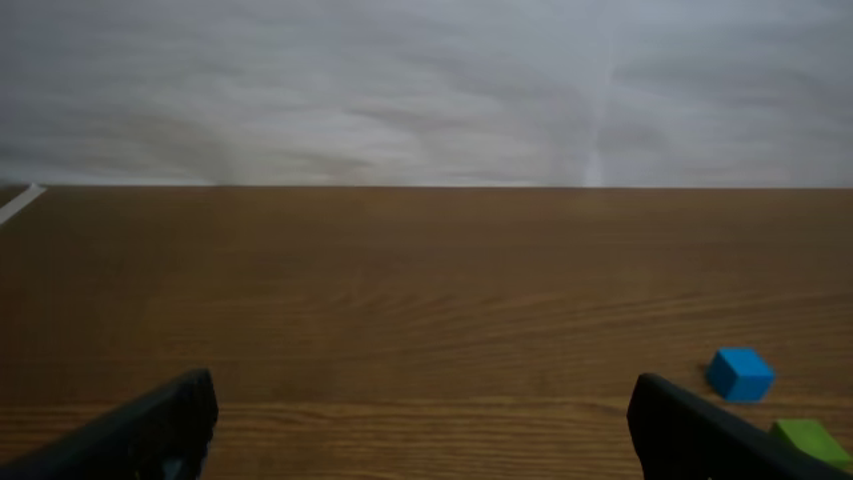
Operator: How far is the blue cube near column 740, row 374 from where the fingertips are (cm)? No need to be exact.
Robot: From the fingertips, the distance to the blue cube near column 740, row 374 comes to 31 centimetres.
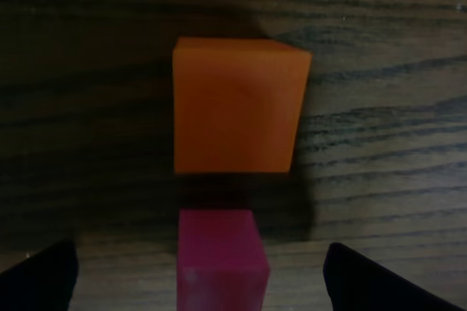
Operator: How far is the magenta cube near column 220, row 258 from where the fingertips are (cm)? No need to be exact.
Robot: From the fingertips, the distance to the magenta cube near column 220, row 258 comes to 2 centimetres.
